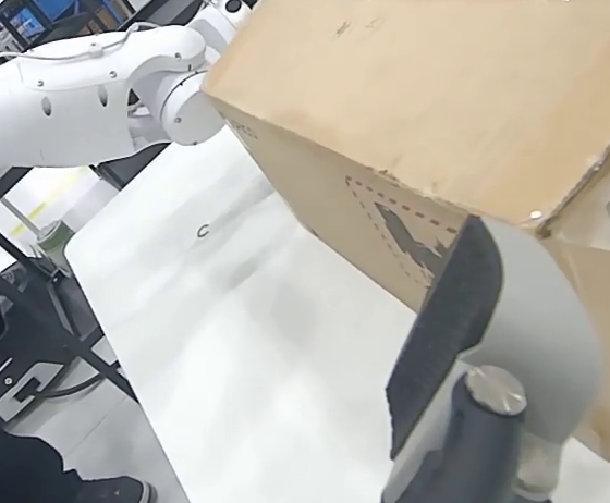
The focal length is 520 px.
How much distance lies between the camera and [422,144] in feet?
0.690

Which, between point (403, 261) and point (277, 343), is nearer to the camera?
point (403, 261)

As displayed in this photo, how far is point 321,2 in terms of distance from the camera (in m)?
0.319

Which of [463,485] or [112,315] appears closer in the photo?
[463,485]

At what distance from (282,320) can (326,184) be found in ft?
0.519

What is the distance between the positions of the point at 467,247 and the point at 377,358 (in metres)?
0.270

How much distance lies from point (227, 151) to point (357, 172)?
0.457 metres

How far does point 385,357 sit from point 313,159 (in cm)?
14.7

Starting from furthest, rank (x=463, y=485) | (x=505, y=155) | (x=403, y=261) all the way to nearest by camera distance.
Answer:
(x=403, y=261)
(x=505, y=155)
(x=463, y=485)

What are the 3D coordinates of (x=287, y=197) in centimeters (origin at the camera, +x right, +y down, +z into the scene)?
(-1.7, -3.8, 43.7)

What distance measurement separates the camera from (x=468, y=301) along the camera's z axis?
0.095 meters

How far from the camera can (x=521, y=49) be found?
0.659 feet

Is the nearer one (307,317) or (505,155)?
(505,155)

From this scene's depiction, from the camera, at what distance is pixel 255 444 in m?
0.360

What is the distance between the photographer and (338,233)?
380mm

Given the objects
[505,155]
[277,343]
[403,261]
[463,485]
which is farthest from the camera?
[277,343]

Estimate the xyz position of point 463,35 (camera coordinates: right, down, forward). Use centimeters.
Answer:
(6.5, -8.7, 22.4)

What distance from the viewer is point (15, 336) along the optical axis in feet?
3.672

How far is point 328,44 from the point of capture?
0.963 ft

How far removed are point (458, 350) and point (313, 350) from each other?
0.996 feet

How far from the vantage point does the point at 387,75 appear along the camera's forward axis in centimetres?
24.6

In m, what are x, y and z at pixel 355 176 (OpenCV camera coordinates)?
(0.021, -0.030, 0.244)

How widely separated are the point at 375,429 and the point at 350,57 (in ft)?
0.701
